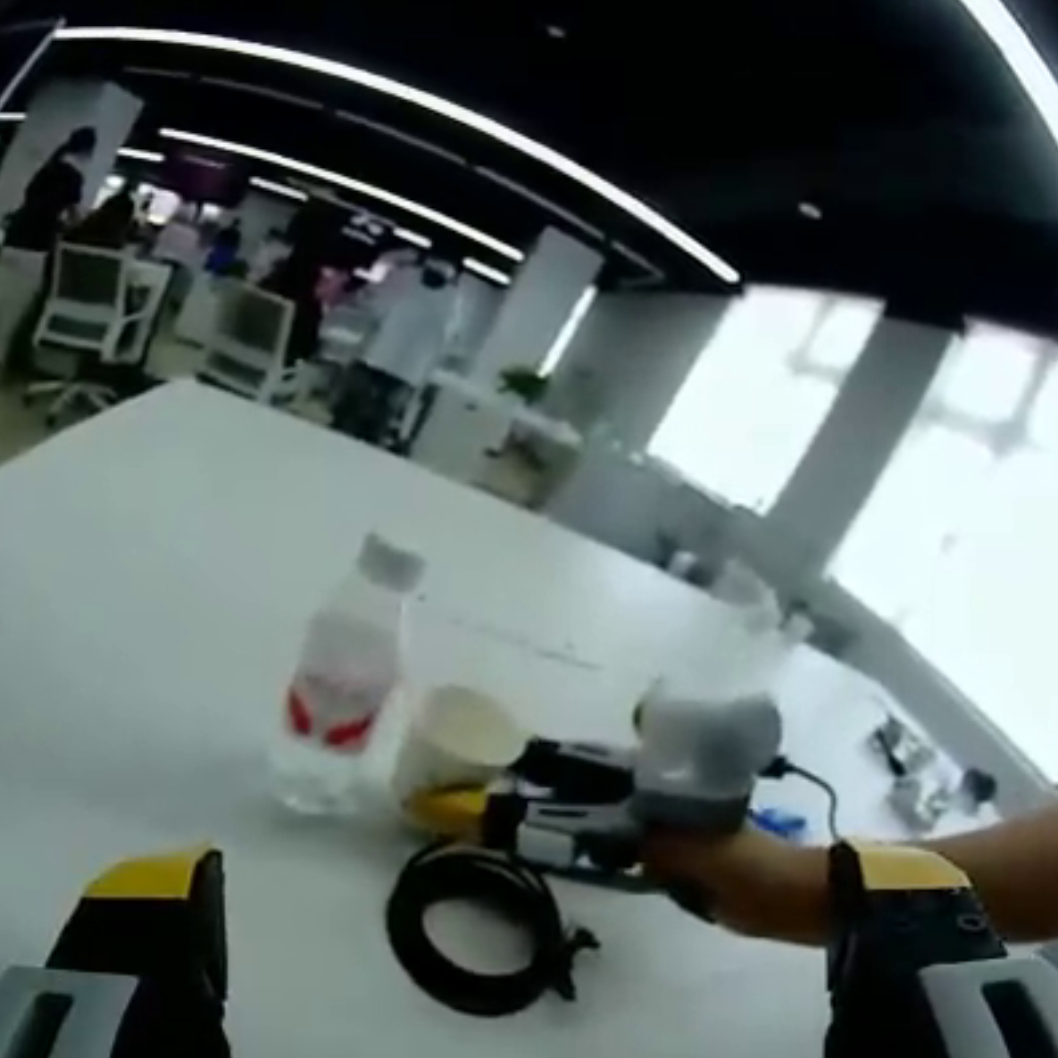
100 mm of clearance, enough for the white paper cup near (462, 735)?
yes
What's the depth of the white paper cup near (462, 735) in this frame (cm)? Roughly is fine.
Measured from the camera, the white paper cup near (462, 735) is 33 cm away.
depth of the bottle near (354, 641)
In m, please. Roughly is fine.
The z-distance from the camera to the bottle near (354, 641) is 0.26 m.
